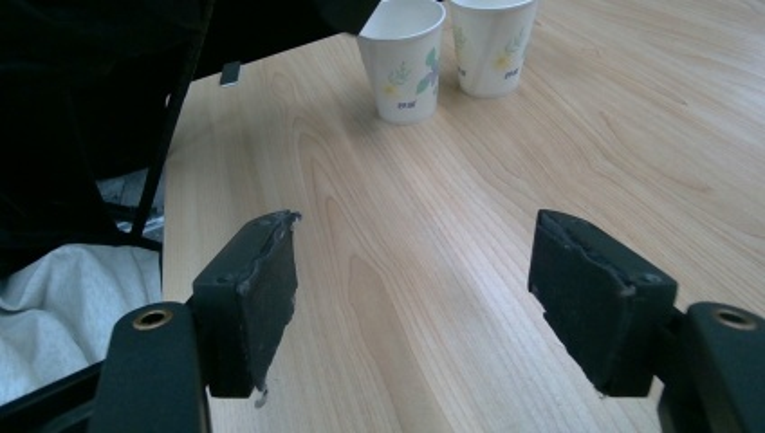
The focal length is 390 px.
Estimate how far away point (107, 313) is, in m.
0.251
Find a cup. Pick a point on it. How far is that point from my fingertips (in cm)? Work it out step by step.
Where the fingertips would meet: at (412, 239), depth ≈ 11.2 cm
Cup: at (403, 101), depth ≈ 31.7 cm
Forward = object depth - fingertip depth = 31.7 - 11.2 = 20.5 cm
Right of the fingertips ≈ 0.8 cm
Down from the fingertips ≈ -9.9 cm
Distance = sqrt(forward^2 + right^2 + down^2) = sqrt(20.5^2 + 0.8^2 + (-9.9)^2) = 22.8 cm
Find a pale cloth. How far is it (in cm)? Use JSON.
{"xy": [67, 296], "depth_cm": 26.6}
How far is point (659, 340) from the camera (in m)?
0.068
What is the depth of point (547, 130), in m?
0.304
